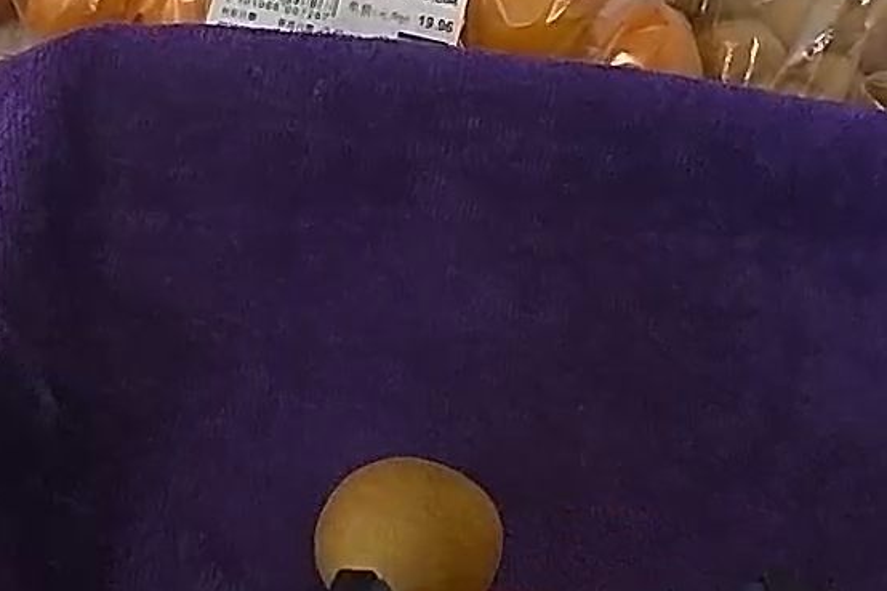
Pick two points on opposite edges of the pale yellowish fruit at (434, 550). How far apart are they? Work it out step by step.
Real span ≈ 2.7 cm
Edge pixels: (332, 491), (491, 584)
Span in pixels = sqrt((491 - 332)^2 + (584 - 491)^2) = 184 px
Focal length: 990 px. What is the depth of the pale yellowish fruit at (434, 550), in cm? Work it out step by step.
Distance from the camera = focal length * real span / span in pixels = 990 * 2.7 / 184 = 14.5 cm
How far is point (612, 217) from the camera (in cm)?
19.7
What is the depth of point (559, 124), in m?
0.19
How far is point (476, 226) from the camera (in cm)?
18.8
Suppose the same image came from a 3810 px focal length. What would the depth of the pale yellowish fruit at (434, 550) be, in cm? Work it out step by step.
Distance from the camera = focal length * real span / span in pixels = 3810 * 2.7 / 184 = 55.9 cm
